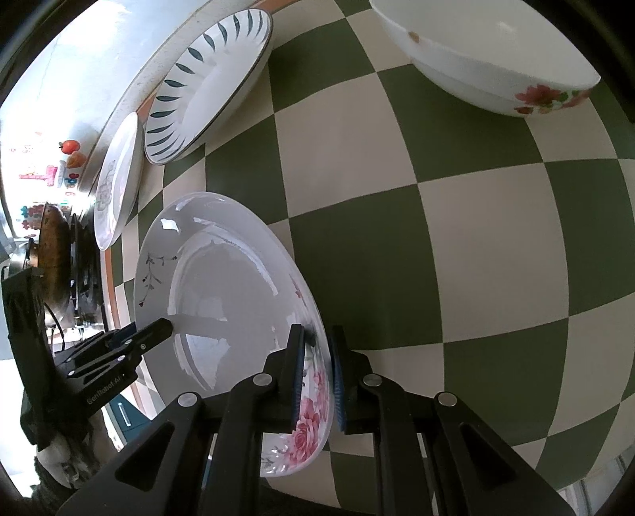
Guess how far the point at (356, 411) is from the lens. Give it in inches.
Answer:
About 2.5 inches.
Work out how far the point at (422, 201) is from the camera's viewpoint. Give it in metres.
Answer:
About 0.105 metres.
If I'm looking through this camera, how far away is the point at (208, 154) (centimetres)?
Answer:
About 16.8 centimetres.
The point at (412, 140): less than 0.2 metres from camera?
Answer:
Yes.
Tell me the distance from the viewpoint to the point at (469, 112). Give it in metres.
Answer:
About 0.088 metres.
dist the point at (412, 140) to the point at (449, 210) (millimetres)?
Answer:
About 40 millimetres.
